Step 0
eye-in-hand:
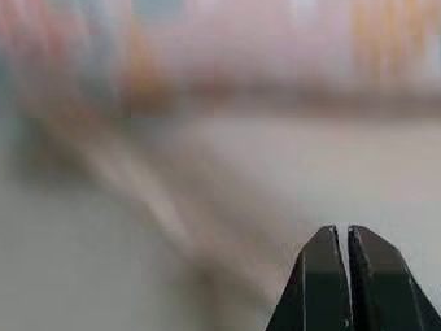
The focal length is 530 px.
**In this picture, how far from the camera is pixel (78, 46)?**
31.0 centimetres

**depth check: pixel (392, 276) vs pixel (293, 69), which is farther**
Pixel (293, 69)

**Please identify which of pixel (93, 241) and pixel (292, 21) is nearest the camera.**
Pixel (292, 21)

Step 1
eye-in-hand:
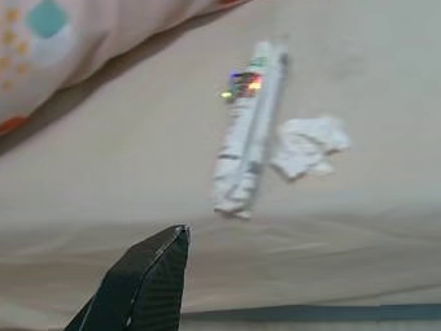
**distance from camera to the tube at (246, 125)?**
35.9 centimetres

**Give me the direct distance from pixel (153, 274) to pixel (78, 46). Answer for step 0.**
55.4 centimetres

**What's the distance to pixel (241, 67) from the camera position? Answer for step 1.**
38.5 centimetres

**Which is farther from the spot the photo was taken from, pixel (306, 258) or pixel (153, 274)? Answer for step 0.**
Pixel (153, 274)

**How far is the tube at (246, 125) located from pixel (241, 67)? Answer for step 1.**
5.1 centimetres

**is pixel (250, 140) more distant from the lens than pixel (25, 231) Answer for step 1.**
No

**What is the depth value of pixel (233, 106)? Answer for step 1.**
37.1 centimetres

